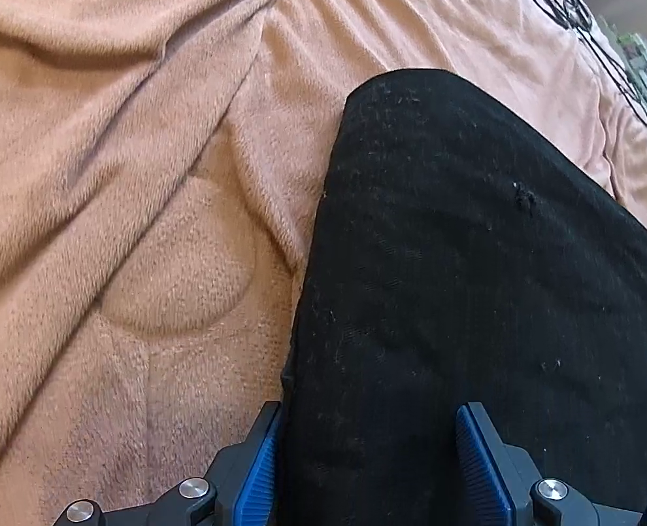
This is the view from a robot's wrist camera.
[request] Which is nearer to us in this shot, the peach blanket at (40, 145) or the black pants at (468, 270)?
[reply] Should be the peach blanket.
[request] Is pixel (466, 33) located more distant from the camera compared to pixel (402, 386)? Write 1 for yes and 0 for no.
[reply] 1
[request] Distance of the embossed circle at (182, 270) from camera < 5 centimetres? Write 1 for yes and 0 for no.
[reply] 0
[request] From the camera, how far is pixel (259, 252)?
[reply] Approximately 12.7 centimetres.
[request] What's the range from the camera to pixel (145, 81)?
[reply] Roughly 12.0 centimetres from the viewpoint.
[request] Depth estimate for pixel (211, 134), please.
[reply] The depth is 12.8 centimetres.
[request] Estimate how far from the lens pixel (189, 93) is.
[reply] The camera is 12.7 centimetres from pixel (189, 93).
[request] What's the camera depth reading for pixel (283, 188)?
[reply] That's 13.4 centimetres.
